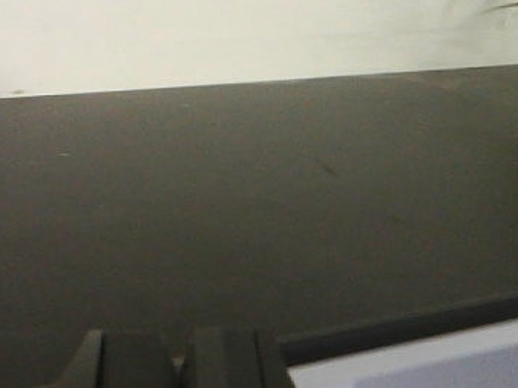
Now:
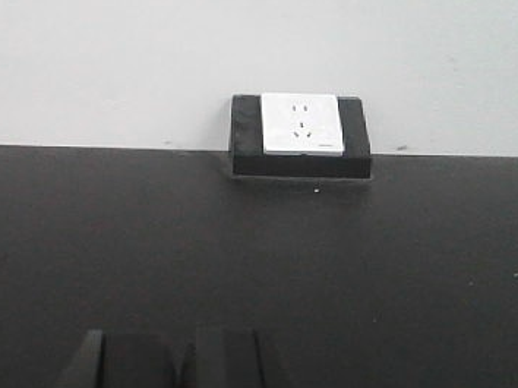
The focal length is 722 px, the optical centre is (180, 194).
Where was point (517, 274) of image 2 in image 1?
[67, 154]
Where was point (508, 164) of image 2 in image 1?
[93, 95]
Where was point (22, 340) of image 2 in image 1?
out of view
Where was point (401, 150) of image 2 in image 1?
[16, 92]
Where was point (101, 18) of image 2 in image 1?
out of view
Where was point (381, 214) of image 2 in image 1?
out of view
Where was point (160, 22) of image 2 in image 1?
out of view
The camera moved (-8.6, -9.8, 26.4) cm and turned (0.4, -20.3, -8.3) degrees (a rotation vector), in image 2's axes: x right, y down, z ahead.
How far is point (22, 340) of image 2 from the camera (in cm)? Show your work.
Same point in image 1: out of view, so can't triangulate
Depth ≈ 45.4 cm
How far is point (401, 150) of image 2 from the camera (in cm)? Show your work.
Same point in image 1: (16, 92)
Lens distortion: small
Without the rotation = (16, 92) rotated by (-0.4, 20.3, 8.3) degrees = (290, 95)
Parallax in x = 290 - 401 = -111 px
Pixels from centre = 290 - 180 = 110 px
Depth = (focal length × move right - pixels from centre × move ahead) / parallax = (722 × (-8.6) - 110 × 26.4) / (-111) = (-6209.2 - 2904) / (-111) = -9113.2 / (-111) = 82.1 cm
